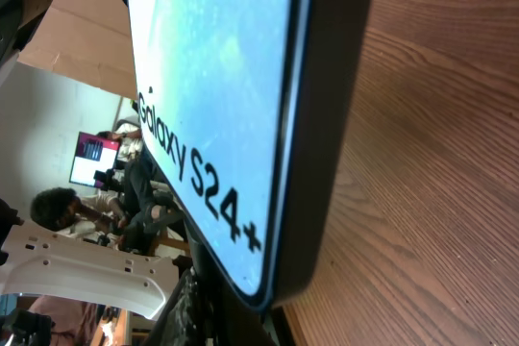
Relative to the gripper's fingertips, the phone is positioned 0.4 centimetres right, 6.8 centimetres up and 3.5 centimetres back.
